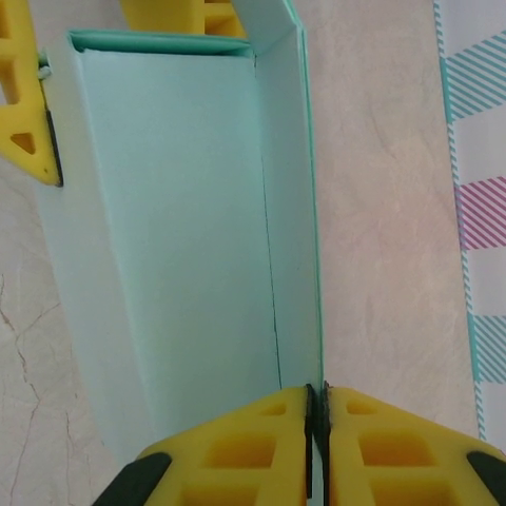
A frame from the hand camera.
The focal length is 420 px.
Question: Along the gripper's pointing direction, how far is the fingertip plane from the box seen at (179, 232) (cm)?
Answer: The remaining forward travel before the fingers are even with the box seen at (179, 232) is 1.5 cm.

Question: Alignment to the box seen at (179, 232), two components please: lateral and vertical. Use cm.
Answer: In the wrist camera view, aligning the jaws with the box seen at (179, 232) takes a move of 3.0 cm to the left and 3.7 cm up.

